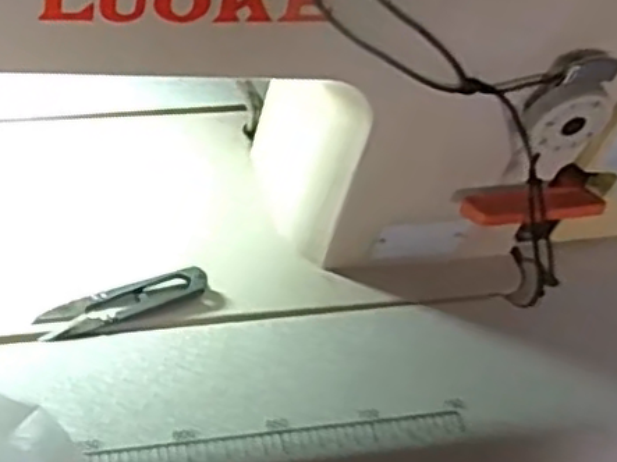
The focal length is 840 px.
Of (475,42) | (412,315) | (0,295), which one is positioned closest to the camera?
(475,42)

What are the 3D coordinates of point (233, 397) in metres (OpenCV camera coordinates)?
(-0.041, 0.091, 0.457)

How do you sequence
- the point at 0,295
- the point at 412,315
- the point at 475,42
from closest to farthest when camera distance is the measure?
the point at 475,42
the point at 0,295
the point at 412,315

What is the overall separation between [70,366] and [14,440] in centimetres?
6.6

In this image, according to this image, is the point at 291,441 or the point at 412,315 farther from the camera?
the point at 412,315

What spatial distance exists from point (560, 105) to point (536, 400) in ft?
0.562

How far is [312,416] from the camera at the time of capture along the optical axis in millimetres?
460

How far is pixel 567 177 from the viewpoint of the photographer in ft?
1.741

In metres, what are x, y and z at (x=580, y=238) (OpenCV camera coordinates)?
(0.164, 0.007, 0.585)

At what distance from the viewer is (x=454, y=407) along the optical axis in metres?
0.495

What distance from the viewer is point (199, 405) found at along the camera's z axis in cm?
44.7

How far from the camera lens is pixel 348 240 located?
0.529 m

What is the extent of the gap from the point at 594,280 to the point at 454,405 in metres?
0.143

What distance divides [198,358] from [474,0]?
224 mm

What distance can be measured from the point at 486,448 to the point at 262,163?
0.737ft

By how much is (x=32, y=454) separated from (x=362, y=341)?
207 mm

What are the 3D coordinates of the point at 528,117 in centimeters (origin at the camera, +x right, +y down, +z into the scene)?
(10.3, -5.4, 45.6)

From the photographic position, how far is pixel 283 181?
54.7 centimetres

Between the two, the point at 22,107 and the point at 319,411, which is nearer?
the point at 319,411

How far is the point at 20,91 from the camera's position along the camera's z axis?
1.897ft

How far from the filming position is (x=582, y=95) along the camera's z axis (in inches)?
17.61

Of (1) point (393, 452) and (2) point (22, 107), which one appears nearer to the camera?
(1) point (393, 452)

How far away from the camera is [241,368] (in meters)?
0.472
